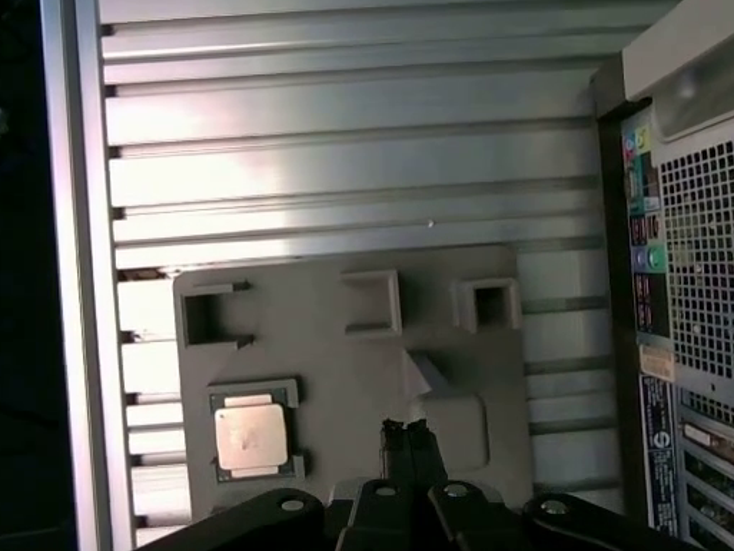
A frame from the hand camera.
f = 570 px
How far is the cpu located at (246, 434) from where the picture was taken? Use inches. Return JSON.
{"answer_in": 13.7}
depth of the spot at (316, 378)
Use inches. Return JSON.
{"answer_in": 14.3}
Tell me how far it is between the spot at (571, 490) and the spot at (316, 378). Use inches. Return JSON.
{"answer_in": 7.2}
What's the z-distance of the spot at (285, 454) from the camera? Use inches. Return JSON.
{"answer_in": 13.7}
